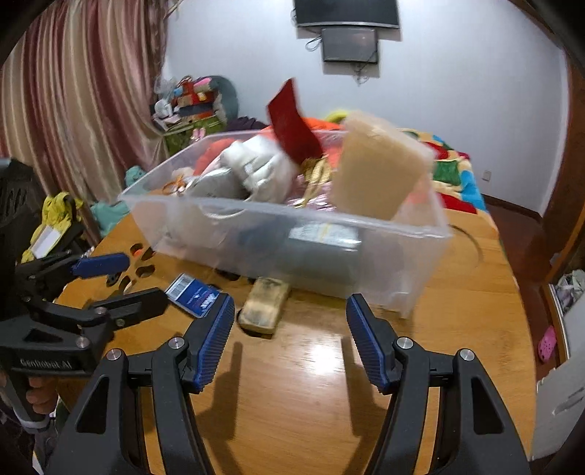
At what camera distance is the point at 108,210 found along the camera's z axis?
129.3 cm

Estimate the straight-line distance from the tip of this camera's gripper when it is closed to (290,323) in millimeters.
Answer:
25

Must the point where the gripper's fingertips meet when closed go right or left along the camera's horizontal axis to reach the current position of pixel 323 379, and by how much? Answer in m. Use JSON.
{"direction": "right", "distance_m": 0.020}

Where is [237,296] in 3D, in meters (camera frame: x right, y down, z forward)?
(-0.039, 0.042, 0.168)

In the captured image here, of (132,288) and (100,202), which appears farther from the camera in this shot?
(100,202)

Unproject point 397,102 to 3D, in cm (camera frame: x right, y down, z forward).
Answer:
(80.1, -102.8, 127.6)

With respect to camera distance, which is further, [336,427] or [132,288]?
[132,288]

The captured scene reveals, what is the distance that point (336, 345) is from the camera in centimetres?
13.1

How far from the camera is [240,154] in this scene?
0.462 feet

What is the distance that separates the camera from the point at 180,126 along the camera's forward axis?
1.458m

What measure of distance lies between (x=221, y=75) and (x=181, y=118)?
53.1cm

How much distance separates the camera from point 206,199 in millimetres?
133

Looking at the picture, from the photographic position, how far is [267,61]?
1346 mm

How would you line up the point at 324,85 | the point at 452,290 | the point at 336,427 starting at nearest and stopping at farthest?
the point at 336,427
the point at 452,290
the point at 324,85

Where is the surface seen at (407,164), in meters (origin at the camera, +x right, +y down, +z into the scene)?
(0.069, -0.045, 0.111)

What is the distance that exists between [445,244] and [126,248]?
31.3 centimetres

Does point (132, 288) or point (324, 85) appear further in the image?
point (324, 85)

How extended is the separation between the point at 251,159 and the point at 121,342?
181 millimetres

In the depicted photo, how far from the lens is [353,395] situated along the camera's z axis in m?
0.105

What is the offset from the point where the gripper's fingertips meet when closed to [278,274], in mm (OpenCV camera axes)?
(-8, -14, 32)

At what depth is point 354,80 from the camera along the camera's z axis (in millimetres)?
1283

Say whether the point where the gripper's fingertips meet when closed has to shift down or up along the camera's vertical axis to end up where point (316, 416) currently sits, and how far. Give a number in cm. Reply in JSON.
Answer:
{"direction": "down", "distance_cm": 6.1}

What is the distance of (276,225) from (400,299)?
0.315 ft

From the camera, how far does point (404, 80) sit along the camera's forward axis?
1.142m

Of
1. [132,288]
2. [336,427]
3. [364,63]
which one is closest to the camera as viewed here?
[336,427]

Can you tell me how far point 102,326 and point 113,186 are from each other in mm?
1933

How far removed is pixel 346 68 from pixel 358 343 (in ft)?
5.839
